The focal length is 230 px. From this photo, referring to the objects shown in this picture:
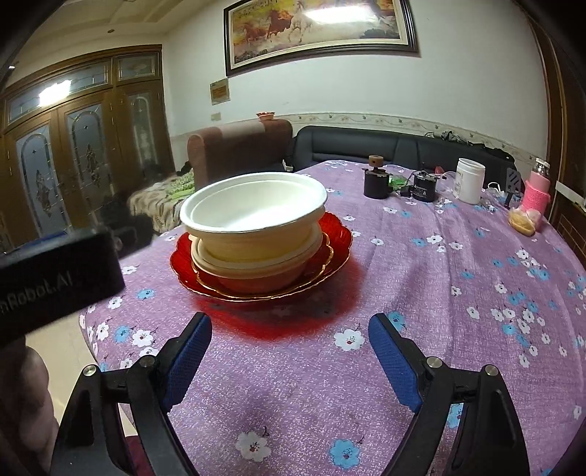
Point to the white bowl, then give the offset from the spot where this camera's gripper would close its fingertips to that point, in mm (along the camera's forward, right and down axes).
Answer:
[253, 216], offset (155, -48, -83)

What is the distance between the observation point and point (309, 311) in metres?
0.213

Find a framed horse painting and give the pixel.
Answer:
(320,31)

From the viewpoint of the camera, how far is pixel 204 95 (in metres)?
2.137

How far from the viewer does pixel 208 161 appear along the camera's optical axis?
126.1cm

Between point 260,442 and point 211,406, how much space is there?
1.80 inches

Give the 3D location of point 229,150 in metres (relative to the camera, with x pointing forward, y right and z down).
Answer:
(1.360, -0.399, -0.682)

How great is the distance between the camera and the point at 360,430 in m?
0.113

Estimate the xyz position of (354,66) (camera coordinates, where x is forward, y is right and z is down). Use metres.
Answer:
(1.297, 0.525, -1.511)

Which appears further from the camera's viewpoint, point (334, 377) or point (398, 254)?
point (398, 254)

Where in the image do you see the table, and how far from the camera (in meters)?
(457, 293), 0.213 meters

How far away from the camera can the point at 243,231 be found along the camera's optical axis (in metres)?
0.165

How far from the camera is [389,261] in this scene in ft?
0.904

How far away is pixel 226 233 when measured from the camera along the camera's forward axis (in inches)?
6.51

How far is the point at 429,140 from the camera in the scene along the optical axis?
4.020ft

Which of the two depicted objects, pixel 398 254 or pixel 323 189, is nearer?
pixel 323 189

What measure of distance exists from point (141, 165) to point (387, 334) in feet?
11.324

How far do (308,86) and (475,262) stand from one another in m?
1.998

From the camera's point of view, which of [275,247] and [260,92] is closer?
[275,247]

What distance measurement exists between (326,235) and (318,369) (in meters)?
0.166
